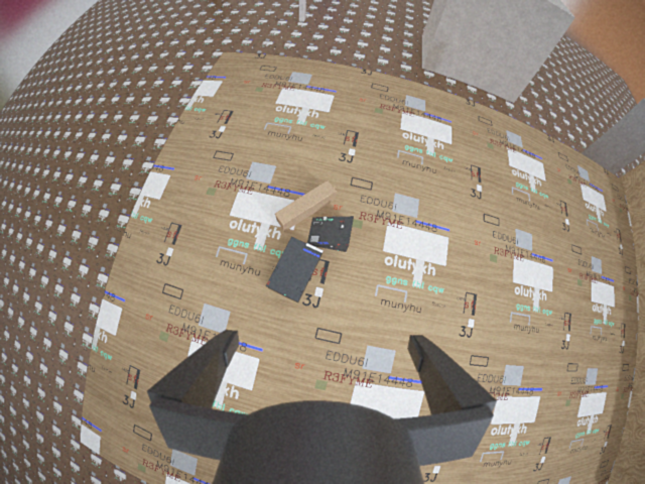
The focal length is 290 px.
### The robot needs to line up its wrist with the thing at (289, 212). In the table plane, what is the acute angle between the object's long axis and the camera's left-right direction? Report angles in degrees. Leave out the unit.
36

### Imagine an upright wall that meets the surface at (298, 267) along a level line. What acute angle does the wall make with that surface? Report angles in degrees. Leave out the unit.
90

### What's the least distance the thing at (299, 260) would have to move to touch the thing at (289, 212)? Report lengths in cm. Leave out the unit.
2.1

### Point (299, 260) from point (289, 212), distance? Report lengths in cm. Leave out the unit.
8.0

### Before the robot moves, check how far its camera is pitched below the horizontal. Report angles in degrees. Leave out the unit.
72

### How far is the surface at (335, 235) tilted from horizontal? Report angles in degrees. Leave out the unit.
30

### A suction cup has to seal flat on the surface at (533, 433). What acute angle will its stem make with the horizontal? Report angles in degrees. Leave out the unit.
90

